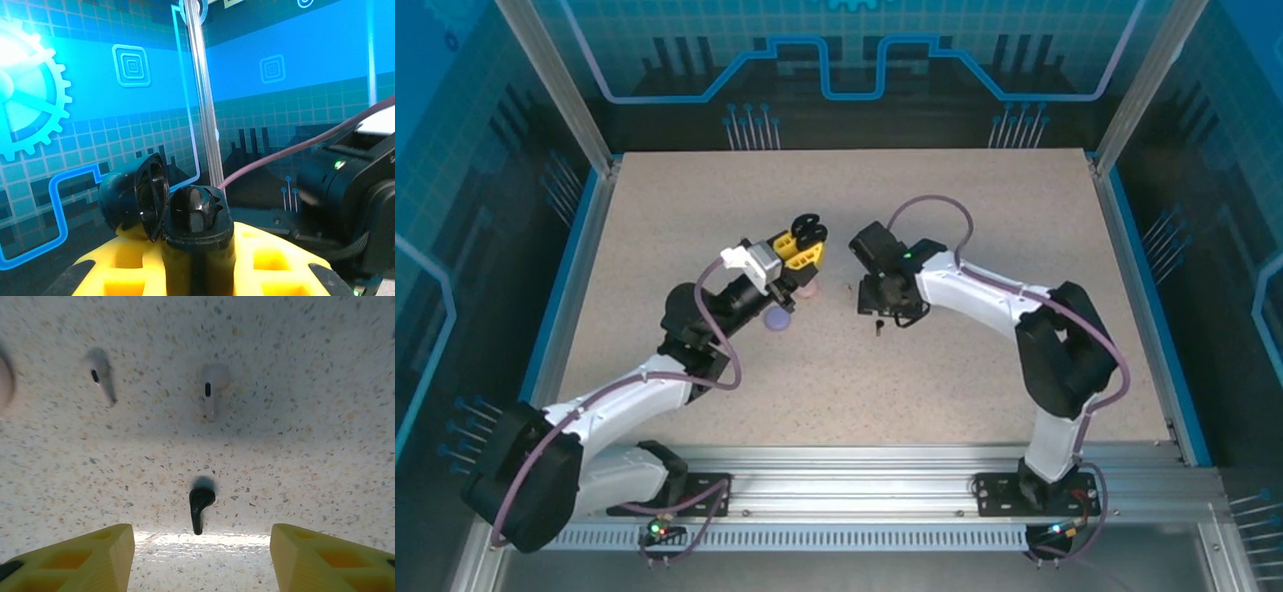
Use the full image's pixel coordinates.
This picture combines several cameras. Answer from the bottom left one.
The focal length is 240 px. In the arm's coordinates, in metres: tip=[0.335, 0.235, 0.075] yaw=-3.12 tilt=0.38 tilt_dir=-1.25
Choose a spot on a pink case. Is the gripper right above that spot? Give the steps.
Pink case: pixel (3, 382)
Going straight down, the gripper lands at: (212, 494)
Error right in the image ≈ -0.131 m
Error up in the image ≈ 0.071 m
Image right, in the arm's axes = (cos(yaw), sin(yaw)) = (cos(-3.12), sin(-3.12)) = (-1.000, -0.022)
Image up, in the arm's axes = (-sin(yaw), cos(yaw)) = (0.022, -1.000)
Move = error right × image right + error up × image up = -0.131 × (-1.000, -0.022) + 0.071 × (0.022, -1.000) = (0.133, -0.068) m
Goal = tip + move = (0.335, 0.235) + (0.133, -0.068) = (0.468, 0.167) m
Length of the move = √(0.133² + (-0.068)²) = 0.149 m
Lined up (within 0.02 m)? 0.149 ≥ 0.02, so no
